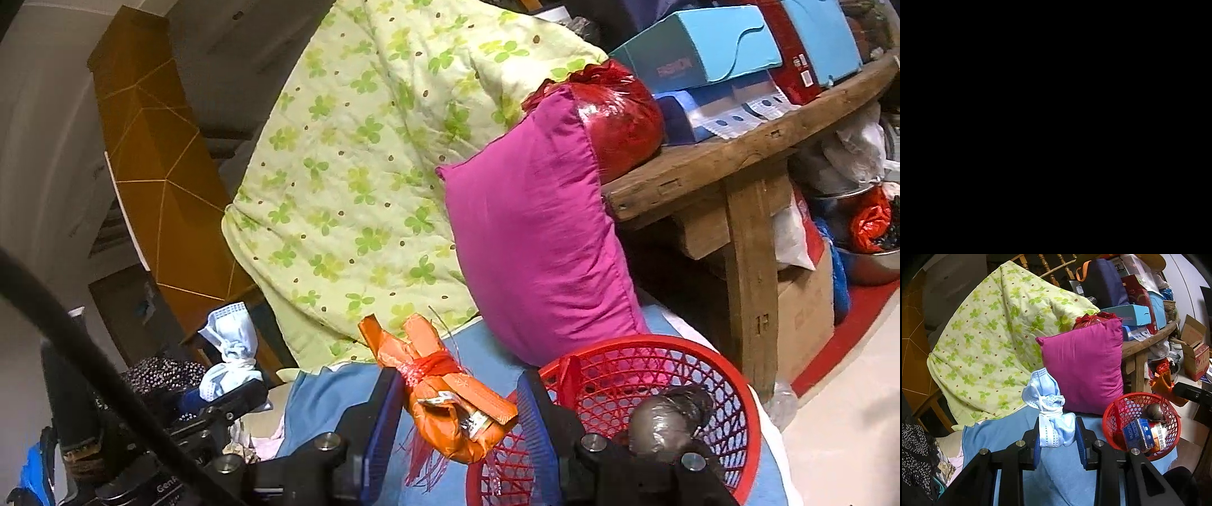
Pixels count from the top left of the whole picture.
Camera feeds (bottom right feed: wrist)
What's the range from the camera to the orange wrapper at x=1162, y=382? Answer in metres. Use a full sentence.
The camera sees the orange wrapper at x=1162, y=382 at a depth of 0.115 metres.
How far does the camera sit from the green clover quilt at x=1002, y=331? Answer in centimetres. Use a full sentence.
The camera sees the green clover quilt at x=1002, y=331 at a depth of 91.8 centimetres.
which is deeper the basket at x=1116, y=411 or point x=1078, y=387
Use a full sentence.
Of the basket at x=1116, y=411 and point x=1078, y=387, the one with the larger depth is point x=1078, y=387.
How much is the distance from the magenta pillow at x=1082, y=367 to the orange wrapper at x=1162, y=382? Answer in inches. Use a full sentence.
The distance separating the magenta pillow at x=1082, y=367 and the orange wrapper at x=1162, y=382 is roughly 12.0 inches.
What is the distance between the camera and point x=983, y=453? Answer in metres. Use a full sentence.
Relative to the camera, point x=983, y=453 sits at a depth of 0.059 metres.
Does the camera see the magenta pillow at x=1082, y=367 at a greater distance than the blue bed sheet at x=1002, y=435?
no
